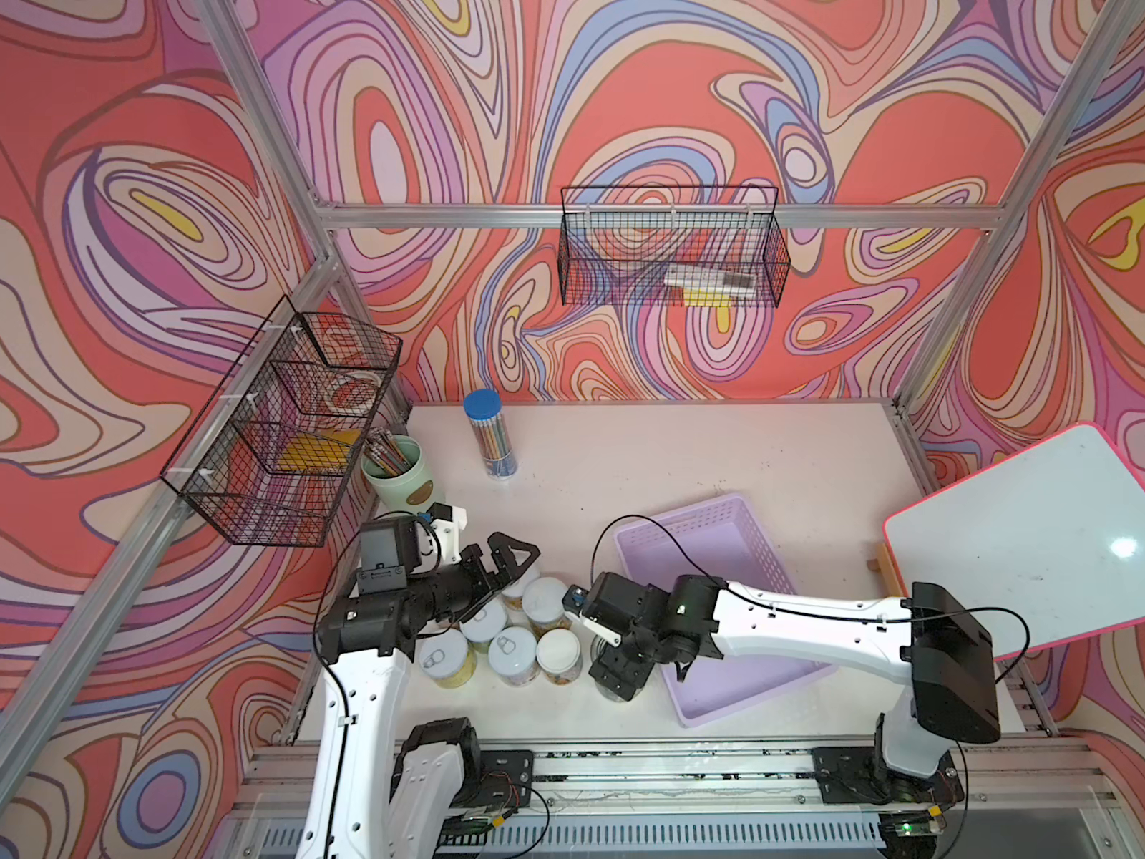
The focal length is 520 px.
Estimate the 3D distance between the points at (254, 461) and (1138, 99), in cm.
128.6
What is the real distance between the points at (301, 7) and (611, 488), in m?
0.864
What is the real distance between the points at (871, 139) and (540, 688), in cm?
102.4
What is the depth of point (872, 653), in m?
0.452
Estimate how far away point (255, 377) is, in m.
0.731
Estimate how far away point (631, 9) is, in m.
0.721
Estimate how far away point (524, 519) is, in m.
1.135
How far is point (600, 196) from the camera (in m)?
0.910
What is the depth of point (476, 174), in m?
0.877
